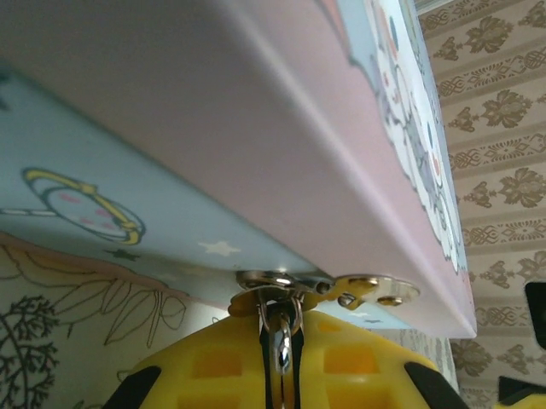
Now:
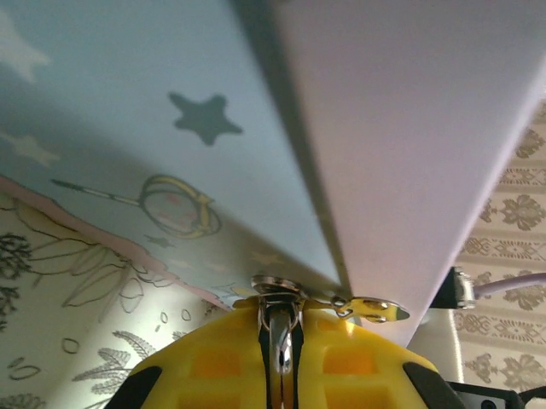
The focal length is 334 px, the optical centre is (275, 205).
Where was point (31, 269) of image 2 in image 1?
[59, 322]
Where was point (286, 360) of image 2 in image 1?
moved
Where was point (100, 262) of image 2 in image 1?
[128, 292]
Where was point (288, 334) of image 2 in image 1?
moved
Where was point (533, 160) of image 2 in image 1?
out of view
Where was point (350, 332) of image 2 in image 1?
moved
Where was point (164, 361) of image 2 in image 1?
on the gripper
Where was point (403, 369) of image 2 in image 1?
on the gripper
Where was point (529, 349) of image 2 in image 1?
out of view
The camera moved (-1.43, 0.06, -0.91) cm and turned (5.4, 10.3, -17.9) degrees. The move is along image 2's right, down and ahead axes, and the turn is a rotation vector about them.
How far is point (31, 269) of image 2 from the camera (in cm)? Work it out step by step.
Same point in image 1: (59, 322)
Lens distortion: small
Corrected for the turn = (59, 322) rotated by (-5.4, -10.3, 17.9) degrees = (-85, 282)
Disparity in x = -85 - 31 = -116 px
Pixels from centre = -85 - 275 = -360 px
Depth = (focal length × move right - pixels from centre × move ahead) / disparity = (334 × (-1.43) - (-360) × (-0.91)) / (-116) = (-477.62 - 327.6) / (-116) = -805.22 / (-116) = 6.9 cm
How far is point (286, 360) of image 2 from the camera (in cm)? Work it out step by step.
Same point in image 1: it moved, so can't triangulate
Depth ≈ 6.5 cm
